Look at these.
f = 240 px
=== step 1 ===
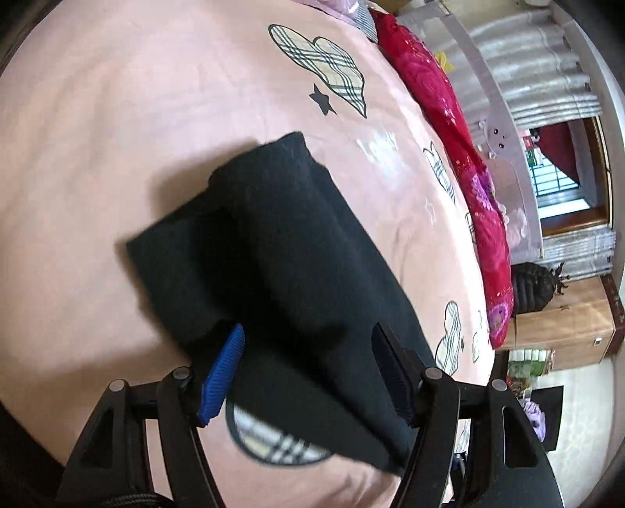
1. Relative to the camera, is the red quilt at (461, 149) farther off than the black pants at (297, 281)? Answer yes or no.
Yes
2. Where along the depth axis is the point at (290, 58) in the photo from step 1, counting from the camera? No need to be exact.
247 mm
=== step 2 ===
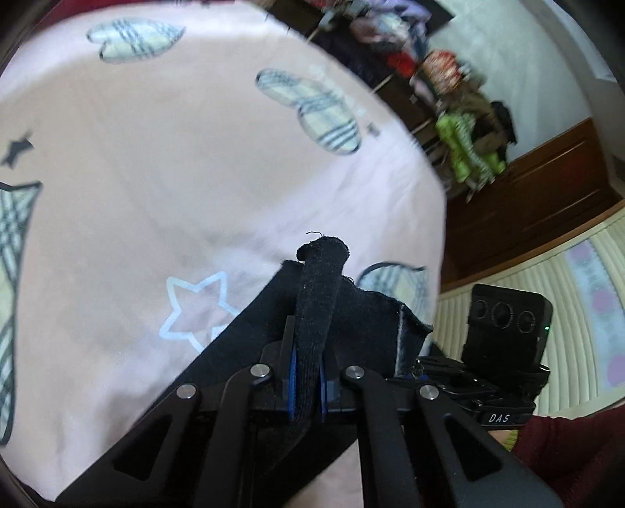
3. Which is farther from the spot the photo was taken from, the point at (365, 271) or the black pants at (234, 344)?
The point at (365, 271)
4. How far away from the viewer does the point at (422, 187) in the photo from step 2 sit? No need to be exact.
452 mm
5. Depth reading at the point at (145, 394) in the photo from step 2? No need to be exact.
116 mm
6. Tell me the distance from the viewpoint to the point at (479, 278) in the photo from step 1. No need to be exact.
869 mm
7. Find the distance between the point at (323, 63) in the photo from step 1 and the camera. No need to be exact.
303 mm
